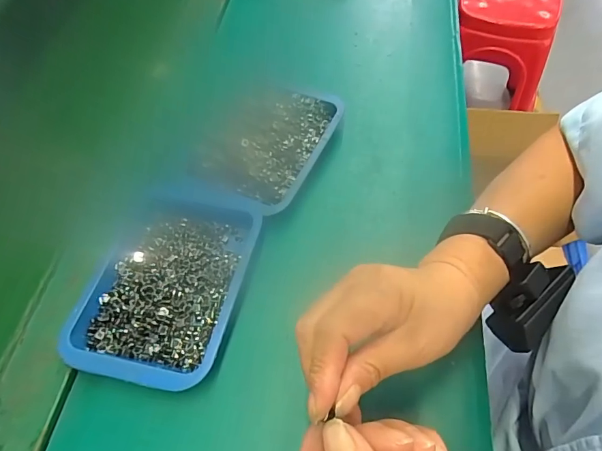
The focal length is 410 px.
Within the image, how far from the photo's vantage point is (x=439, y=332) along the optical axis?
0.22 meters

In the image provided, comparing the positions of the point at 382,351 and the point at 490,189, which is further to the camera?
the point at 490,189

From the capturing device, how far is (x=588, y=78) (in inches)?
61.36

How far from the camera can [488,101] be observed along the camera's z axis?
1537mm

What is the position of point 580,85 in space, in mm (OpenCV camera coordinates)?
(1132, -567, 1579)

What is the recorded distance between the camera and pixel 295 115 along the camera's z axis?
40.1 cm

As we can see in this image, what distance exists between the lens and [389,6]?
1.766 feet

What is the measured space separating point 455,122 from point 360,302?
31.6 cm

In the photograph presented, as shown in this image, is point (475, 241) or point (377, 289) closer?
point (377, 289)

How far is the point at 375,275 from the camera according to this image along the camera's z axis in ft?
0.71

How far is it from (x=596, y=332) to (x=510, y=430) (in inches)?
6.05

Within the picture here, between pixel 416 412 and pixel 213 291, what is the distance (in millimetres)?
187

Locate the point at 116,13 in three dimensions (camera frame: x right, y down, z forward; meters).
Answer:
(-0.308, -0.358, 0.725)

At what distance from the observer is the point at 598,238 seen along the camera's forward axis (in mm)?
281

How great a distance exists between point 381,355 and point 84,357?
0.717ft

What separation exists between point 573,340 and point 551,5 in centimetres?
117.7

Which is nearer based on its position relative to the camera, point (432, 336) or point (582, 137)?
point (432, 336)

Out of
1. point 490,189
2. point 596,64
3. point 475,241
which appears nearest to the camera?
point 475,241

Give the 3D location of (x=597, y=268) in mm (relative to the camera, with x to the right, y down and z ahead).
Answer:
(182, 27, 239)

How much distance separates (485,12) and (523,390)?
1.06m

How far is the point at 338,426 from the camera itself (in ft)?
0.64

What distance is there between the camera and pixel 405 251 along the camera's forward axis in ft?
1.18

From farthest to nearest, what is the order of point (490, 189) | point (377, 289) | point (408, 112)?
point (408, 112)
point (490, 189)
point (377, 289)
